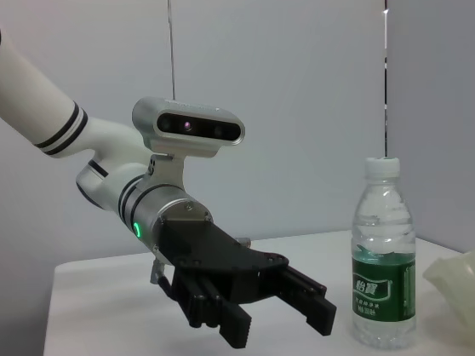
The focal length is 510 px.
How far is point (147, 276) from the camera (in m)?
0.72
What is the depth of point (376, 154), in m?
0.98
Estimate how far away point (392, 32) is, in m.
0.94
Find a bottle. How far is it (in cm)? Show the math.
Position in the image: (384, 233)
Endpoints: (351, 253), (414, 253)
Span in the image = 414 − 351 = 63 px
True span ≈ 5.8 cm
Distance = focal length × true span ÷ span in the image = 510 × 5.8 ÷ 63 = 47.0 cm
